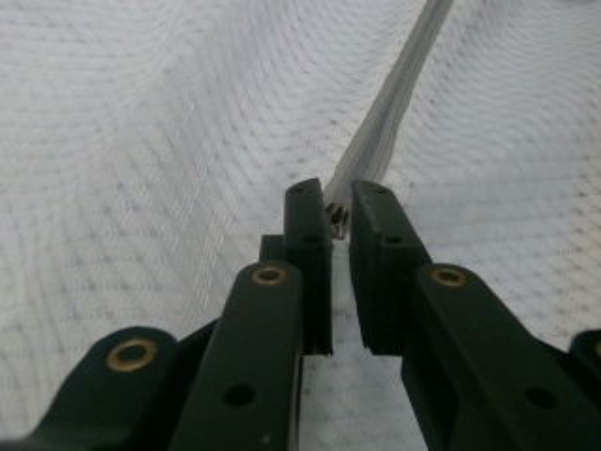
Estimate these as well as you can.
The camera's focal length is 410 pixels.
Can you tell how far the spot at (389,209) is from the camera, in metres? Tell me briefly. The camera is separated from the spot at (389,209) by 0.094 metres.
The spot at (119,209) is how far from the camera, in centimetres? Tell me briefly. The estimated depth of the spot at (119,209) from the camera is 13.1 centimetres.
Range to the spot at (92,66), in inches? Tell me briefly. Measured from the camera, the spot at (92,66) is 6.1 inches away.
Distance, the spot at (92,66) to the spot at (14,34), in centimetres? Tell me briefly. The real-world distance between the spot at (92,66) and the spot at (14,34) is approximately 3.4 centimetres.
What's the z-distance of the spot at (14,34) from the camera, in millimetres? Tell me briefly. The spot at (14,34) lies at roughly 158 millimetres from the camera.
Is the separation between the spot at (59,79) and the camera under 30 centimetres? yes
